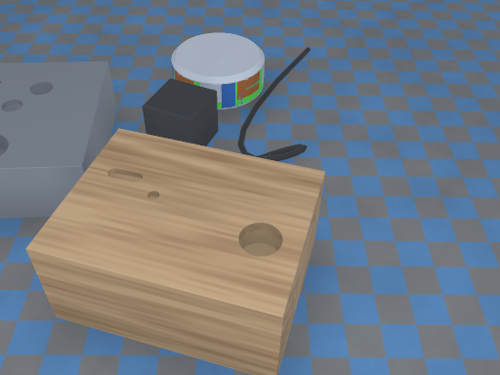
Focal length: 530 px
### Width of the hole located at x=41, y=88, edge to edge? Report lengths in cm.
~1.8 cm

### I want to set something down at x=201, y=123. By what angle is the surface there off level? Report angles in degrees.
~90°

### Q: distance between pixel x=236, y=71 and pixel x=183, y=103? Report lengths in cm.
~7.2 cm

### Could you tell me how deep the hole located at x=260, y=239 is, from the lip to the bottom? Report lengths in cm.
~1.8 cm

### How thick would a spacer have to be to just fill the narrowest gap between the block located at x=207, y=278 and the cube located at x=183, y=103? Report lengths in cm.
~5.2 cm

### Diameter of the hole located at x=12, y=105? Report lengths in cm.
~1.6 cm

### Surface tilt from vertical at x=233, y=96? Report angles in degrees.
~0°

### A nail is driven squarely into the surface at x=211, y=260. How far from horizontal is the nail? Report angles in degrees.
~90°

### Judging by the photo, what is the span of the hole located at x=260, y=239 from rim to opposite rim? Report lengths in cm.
~2.4 cm

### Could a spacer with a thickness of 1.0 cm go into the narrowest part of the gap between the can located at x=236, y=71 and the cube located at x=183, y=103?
Yes

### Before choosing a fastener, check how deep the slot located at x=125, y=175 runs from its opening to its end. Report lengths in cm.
~0.4 cm

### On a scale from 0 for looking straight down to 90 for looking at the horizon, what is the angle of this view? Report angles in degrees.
~46°

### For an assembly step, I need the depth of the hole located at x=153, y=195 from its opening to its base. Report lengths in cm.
~0.4 cm

